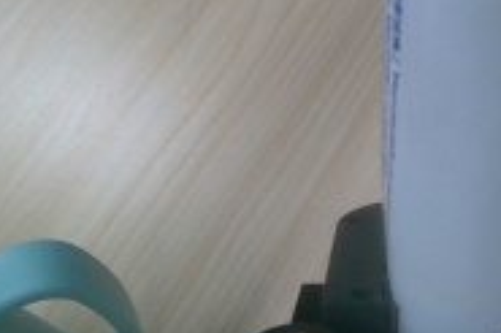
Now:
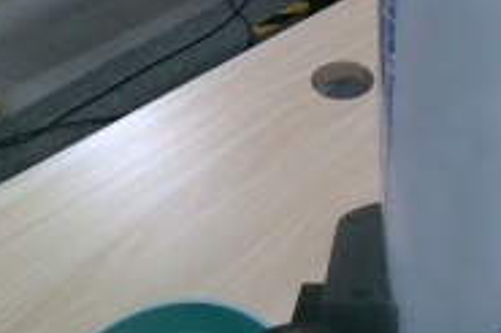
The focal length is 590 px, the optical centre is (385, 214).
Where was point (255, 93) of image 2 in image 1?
out of view
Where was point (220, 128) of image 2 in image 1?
out of view
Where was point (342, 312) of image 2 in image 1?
on the gripper
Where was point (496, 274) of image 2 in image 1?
moved
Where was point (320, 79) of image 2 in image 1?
out of view
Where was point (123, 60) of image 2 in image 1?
hidden
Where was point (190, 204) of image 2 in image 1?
out of view
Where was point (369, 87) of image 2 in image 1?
out of view
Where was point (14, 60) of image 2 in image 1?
out of view
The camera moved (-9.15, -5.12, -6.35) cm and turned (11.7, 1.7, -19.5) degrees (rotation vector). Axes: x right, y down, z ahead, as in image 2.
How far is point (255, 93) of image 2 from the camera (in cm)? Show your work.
Match in image 1: out of view, so can't triangulate
Estimated depth ≈ 44.3 cm
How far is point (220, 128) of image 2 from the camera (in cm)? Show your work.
Match in image 1: out of view, so can't triangulate
Estimated depth ≈ 41.7 cm
